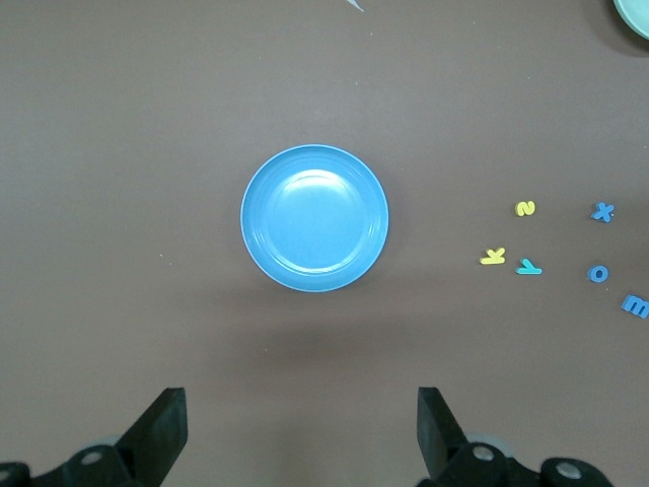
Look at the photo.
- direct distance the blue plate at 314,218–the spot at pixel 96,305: 0.34m.
